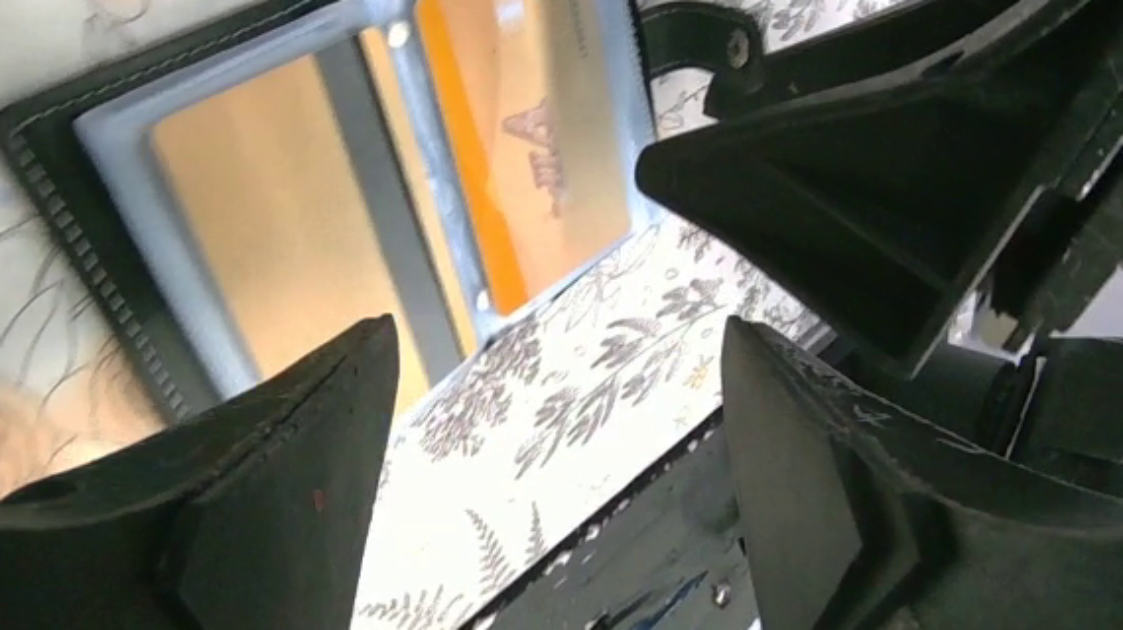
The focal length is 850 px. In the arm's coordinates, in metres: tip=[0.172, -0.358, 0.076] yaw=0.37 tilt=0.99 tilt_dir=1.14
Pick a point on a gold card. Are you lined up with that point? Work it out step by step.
Gold card: pixel (511, 26)
Spot straight below the gripper: (370, 273)
Offset right in the image ≈ 0.044 m
Offset up in the image ≈ 0.053 m
Image right, in the arm's axes = (cos(yaw), sin(yaw)) = (cos(0.37), sin(0.37)) = (0.932, 0.362)
Image up, in the arm's axes = (-sin(yaw), cos(yaw)) = (-0.362, 0.932)
Move = offset right × image right + offset up × image up = 0.044 × (0.932, 0.362) + 0.053 × (-0.362, 0.932) = (0.022, 0.065) m
Goal = tip + move = (0.172, -0.358) + (0.022, 0.065) = (0.194, -0.293) m
Length of the move = √(0.022² + 0.065²) = 0.069 m
Lined up (within 0.02 m)? 0.069 ≥ 0.02, so no
